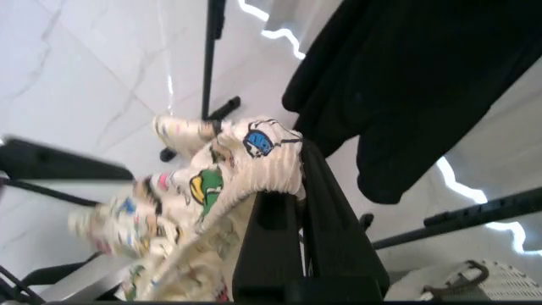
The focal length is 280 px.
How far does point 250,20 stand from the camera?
4.516ft

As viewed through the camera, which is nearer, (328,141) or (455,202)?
(328,141)

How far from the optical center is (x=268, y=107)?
1.196 meters

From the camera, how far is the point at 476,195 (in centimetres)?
118.8

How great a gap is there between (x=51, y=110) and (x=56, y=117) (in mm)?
33

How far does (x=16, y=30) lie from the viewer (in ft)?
3.431

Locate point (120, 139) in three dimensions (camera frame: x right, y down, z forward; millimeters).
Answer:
(-530, -42, 975)

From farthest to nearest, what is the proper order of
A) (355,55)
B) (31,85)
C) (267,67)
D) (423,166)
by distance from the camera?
(267,67), (31,85), (355,55), (423,166)

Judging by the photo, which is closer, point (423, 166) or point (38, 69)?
point (423, 166)

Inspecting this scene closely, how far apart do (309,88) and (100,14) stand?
107.0 cm

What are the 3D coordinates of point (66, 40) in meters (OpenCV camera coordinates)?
(-0.812, -0.445, 1.085)

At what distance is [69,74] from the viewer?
1.025 m

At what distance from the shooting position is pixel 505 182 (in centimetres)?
105.3

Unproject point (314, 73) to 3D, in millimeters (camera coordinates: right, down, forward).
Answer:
(108, -182, 641)

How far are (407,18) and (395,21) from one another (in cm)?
1.9

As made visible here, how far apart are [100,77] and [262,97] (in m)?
0.648

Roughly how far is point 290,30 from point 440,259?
125.1 cm

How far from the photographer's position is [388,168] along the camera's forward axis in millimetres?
364

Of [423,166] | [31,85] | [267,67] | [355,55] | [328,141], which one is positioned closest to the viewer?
[423,166]

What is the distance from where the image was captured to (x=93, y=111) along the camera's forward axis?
992mm

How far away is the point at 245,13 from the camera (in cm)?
139.0

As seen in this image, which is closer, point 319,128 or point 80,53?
point 319,128

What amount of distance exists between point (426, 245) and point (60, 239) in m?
1.302
